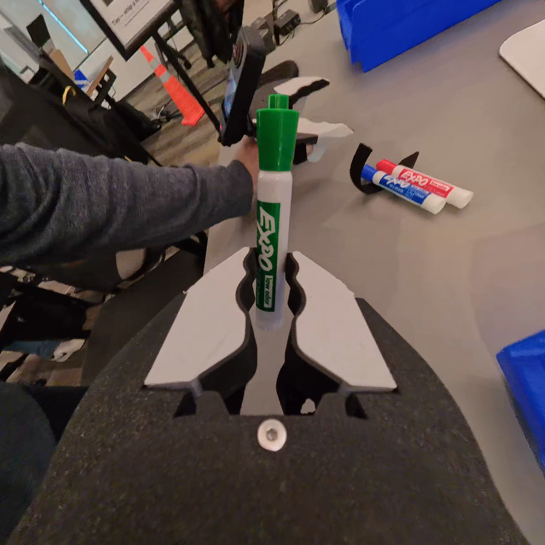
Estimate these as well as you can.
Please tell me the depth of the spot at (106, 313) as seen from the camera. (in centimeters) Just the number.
84.7
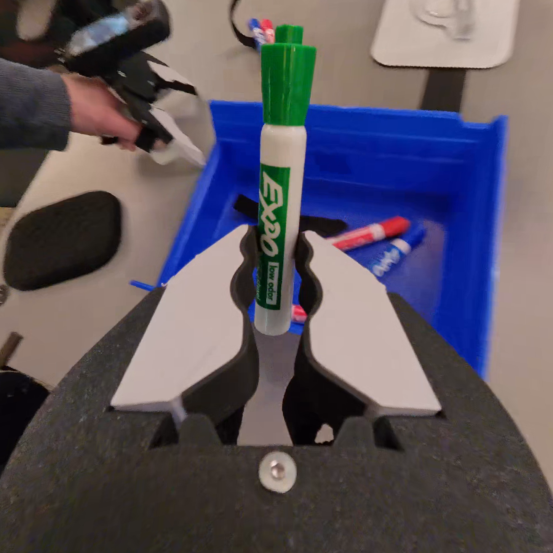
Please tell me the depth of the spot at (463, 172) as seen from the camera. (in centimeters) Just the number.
29.9
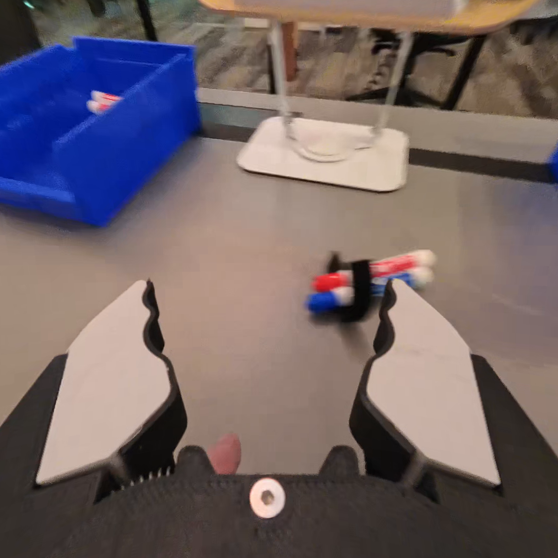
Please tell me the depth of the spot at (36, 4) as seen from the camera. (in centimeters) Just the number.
415.6
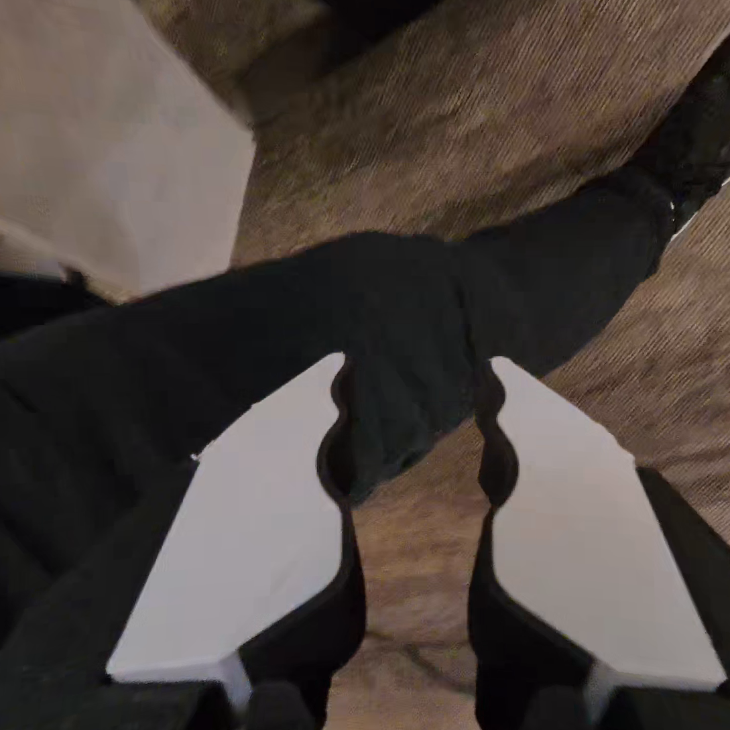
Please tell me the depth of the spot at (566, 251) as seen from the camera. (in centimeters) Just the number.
42.3
